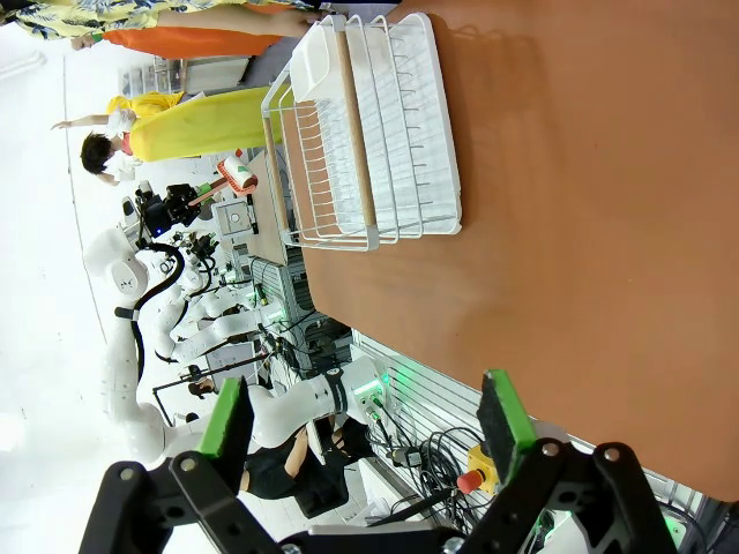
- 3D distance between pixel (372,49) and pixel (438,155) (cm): 19.4
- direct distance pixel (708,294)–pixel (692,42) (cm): 20.7
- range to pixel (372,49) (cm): 55.6
